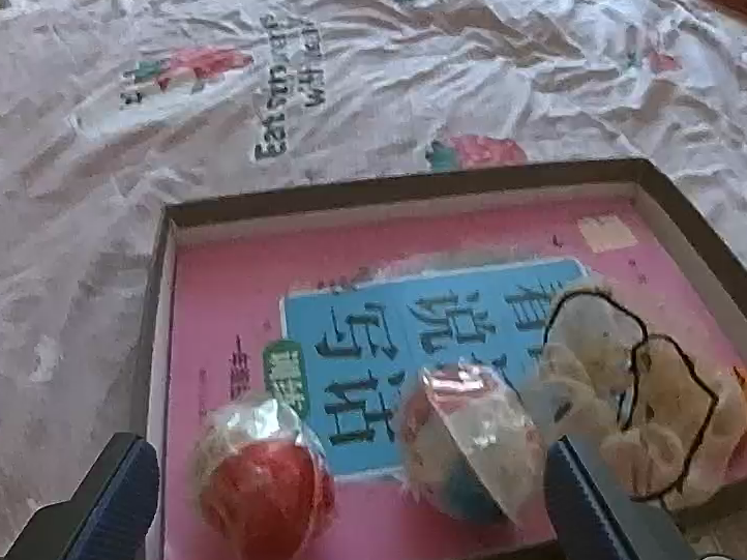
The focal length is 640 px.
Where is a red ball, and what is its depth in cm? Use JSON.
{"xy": [266, 496], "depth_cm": 20.0}
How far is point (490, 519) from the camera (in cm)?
21.0
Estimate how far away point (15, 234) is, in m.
0.37
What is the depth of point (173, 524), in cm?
23.5
